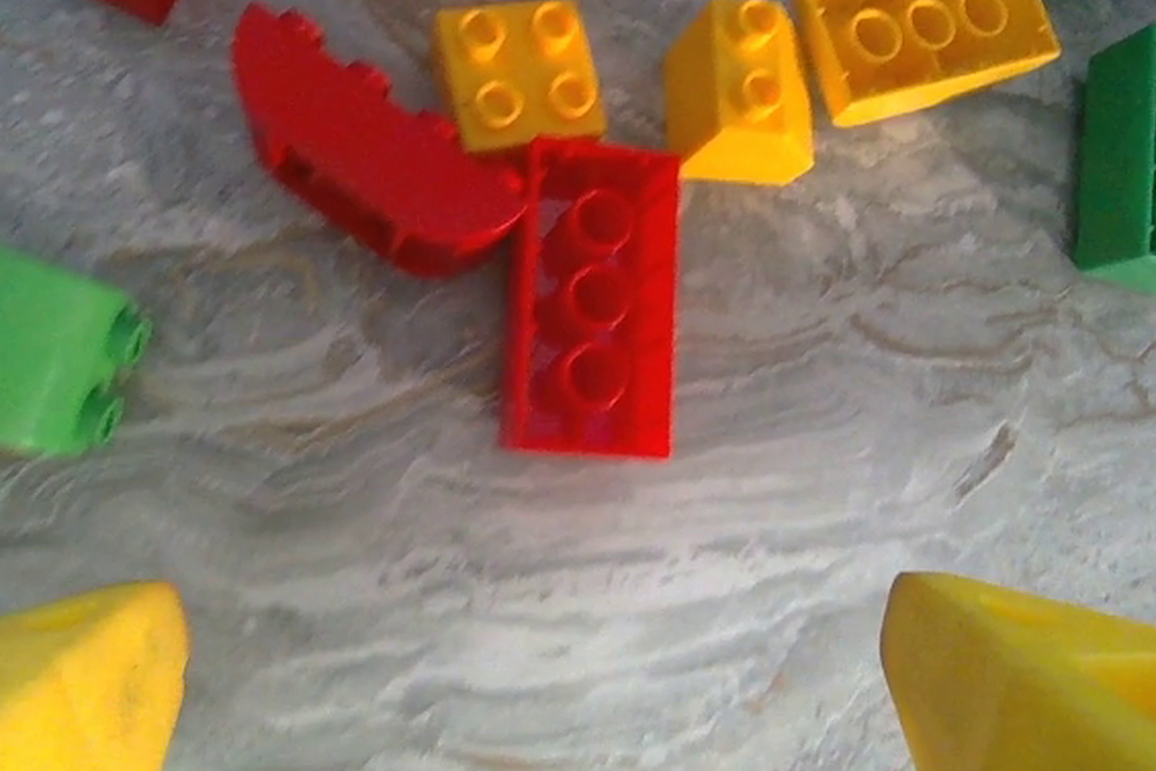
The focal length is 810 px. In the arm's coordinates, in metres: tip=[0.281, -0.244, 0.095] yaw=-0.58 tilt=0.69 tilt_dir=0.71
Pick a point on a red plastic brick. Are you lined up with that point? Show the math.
Red plastic brick: pixel (594, 289)
Going straight down, the gripper lands at: (446, 565)
Offset right in the image ≈ 0.025 m
Offset up in the image ≈ 0.056 m
Image right, in the arm's axes = (cos(yaw), sin(yaw)) = (cos(-0.58), sin(-0.58)) = (0.836, -0.548)
Image up, in the arm's axes = (-sin(yaw), cos(yaw)) = (0.548, 0.836)
Move = offset right × image right + offset up × image up = 0.025 × (0.836, -0.548) + 0.056 × (0.548, 0.836) = (0.052, 0.033) m
Target = tip + move = (0.281, -0.244) + (0.052, 0.033) = (0.333, -0.211) m
Length of the move = √(0.052² + 0.033²) = 0.062 m
Lined up (within 0.02 m)? 0.062 ≥ 0.02, so no
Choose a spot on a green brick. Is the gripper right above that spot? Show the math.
Green brick: pixel (1120, 156)
Going straight down, the gripper lands at: (446, 565)
Offset right in the image ≈ 0.167 m
Offset up in the image ≈ 0.099 m
Image right, in the arm's axes = (cos(yaw), sin(yaw)) = (cos(-0.58), sin(-0.58)) = (0.836, -0.548)
Image up, in the arm's axes = (-sin(yaw), cos(yaw)) = (0.548, 0.836)
Move = offset right × image right + offset up × image up = 0.167 × (0.836, -0.548) + 0.099 × (0.548, 0.836) = (0.194, -0.009) m
Target = tip + move = (0.281, -0.244) + (0.194, -0.009) = (0.475, -0.253) m
Length of the move = √(0.194² + (-0.009)²) = 0.194 m
Lined up (within 0.02 m)? 0.194 ≥ 0.02, so no
